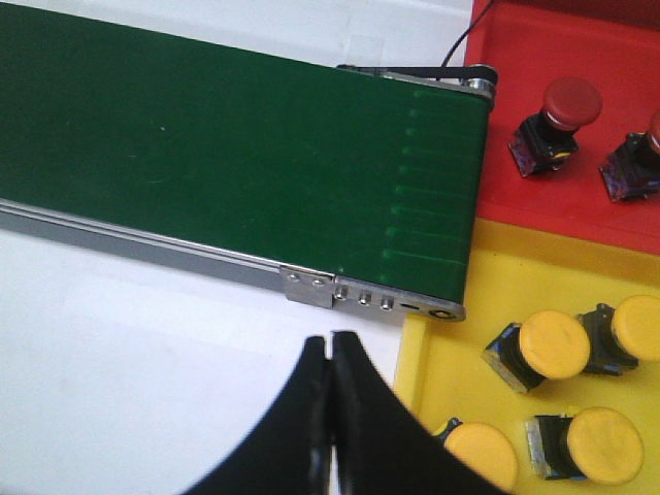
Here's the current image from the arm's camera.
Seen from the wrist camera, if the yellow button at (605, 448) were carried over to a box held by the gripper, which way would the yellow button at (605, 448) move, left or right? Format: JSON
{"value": "left"}
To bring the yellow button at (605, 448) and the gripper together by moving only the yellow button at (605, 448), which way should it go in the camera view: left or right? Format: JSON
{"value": "left"}
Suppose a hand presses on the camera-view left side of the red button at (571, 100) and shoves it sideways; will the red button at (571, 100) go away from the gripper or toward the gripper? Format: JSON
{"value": "away from the gripper"}
